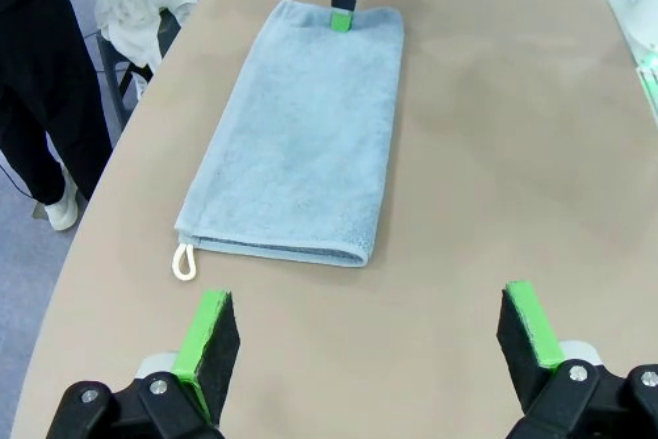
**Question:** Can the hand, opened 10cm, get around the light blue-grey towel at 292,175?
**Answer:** Nope

